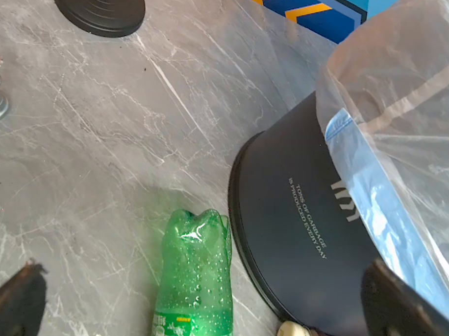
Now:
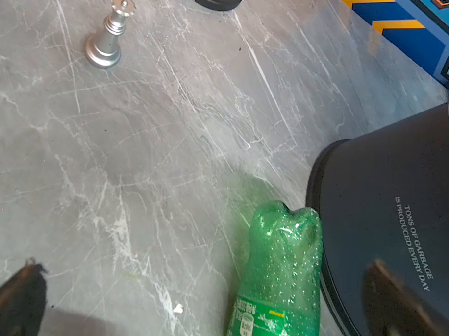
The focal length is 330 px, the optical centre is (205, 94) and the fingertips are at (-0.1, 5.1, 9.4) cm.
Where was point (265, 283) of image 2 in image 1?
[172, 292]
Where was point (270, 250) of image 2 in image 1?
[176, 259]
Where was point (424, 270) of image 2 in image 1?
[318, 241]
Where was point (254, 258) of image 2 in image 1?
[165, 270]
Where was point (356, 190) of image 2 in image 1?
[263, 180]
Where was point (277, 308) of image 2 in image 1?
[184, 314]
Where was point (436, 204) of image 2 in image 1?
[318, 178]
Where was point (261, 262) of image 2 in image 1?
[169, 272]
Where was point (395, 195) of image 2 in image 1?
[289, 177]
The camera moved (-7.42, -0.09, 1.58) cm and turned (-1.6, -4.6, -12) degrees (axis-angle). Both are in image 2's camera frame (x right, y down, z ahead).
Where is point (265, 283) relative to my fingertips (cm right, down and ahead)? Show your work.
Same point in image 1: (172, 292)
Lens distortion: small
Without the rotation = (172, 292) rotated by (1.6, 4.6, 12) degrees = (160, 270)
Parallax in x = 160 - 265 = -105 px
Pixels from centre = 160 - 205 = -45 px
Depth = (focal length * move right - pixels from centre * move ahead) / parallax = (330 * (-7.42) - (-45) * 1.58) / (-105) = (-2448.6 - (-71.1)) / (-105) = -2377.5 / (-105) = 22.6 cm
Right of the camera: about 4.1 cm
Down from the camera: about 12.1 cm
From the fingertips = (right, down, depth) - fingertips = (4.1, 12.1, 22.6) - (-0.1, 5.1, 9.4) = (4.2, 7.0, 13.2) cm
If I closed now, would that point be between the fingertips? no
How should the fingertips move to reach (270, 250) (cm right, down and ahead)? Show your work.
Same point in image 1: (176, 259)
Lens distortion: small
Without the rotation = (176, 259) rotated by (1.6, 4.6, 12) degrees = (171, 240)
Parallax in x = 171 - 270 = -99 px
Pixels from centre = 171 - 205 = -34 px
Depth = (focal length * move right - pixels from centre * move ahead) / parallax = (330 * (-7.42) - (-34) * 1.58) / (-99) = (-2448.6 - (-53.72)) / (-99) = -2394.88 / (-99) = 24.2 cm
Right of the camera: about 4.8 cm
Down from the camera: about 10.7 cm
From the fingertips = (right, down, depth) - fingertips = (4.8, 10.7, 24.2) - (-0.1, 5.1, 9.4) = (4.9, 5.6, 14.8) cm
If I closed now, would that point be between the fingertips? no
